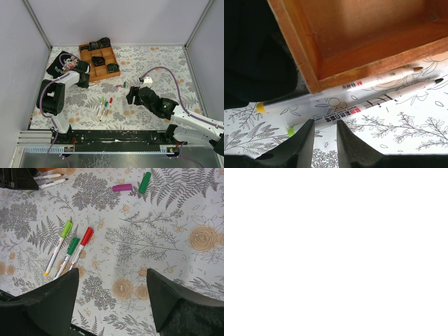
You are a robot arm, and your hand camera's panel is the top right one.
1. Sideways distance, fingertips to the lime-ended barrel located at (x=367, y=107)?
3.6 centimetres right or so.
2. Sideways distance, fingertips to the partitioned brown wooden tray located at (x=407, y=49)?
4.1 centimetres right or so.
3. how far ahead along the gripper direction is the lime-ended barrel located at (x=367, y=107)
1.0 centimetres in the pointing direction.
